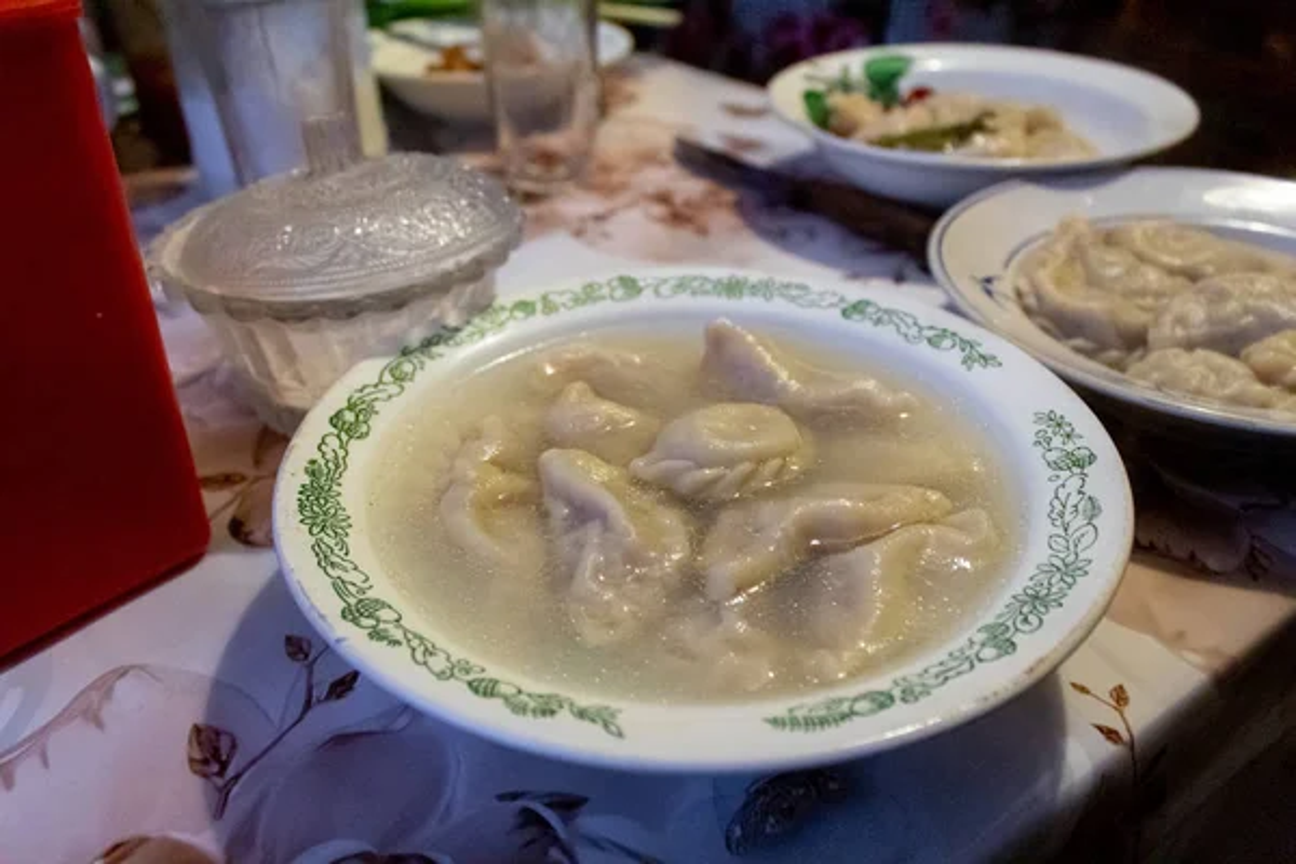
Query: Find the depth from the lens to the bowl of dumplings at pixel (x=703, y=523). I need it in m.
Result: Around 0.417 m.
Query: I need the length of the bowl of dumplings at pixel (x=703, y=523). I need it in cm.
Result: Around 24.1 cm.
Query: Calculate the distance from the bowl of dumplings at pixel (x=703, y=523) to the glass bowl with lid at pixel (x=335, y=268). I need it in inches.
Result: Around 5.8 in.
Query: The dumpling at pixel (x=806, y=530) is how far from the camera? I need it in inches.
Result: Around 16.0 in.
